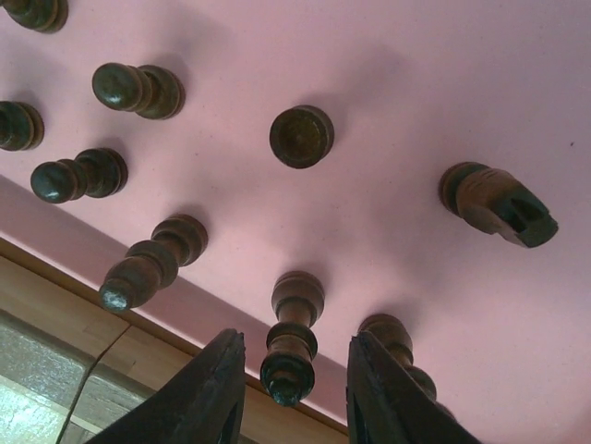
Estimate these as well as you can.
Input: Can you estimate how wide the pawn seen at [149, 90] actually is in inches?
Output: 0.4 inches
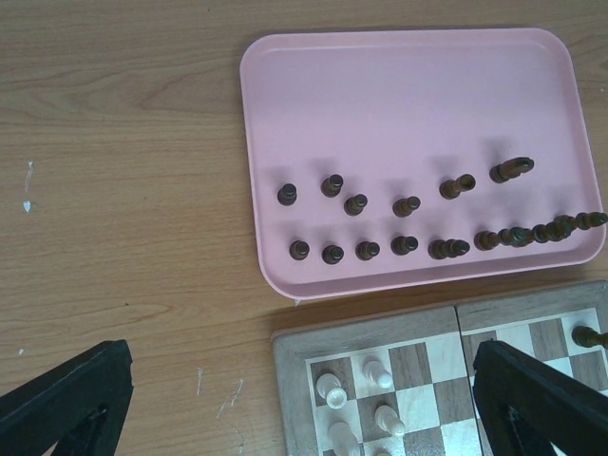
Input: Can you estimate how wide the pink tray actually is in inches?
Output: 12.1 inches
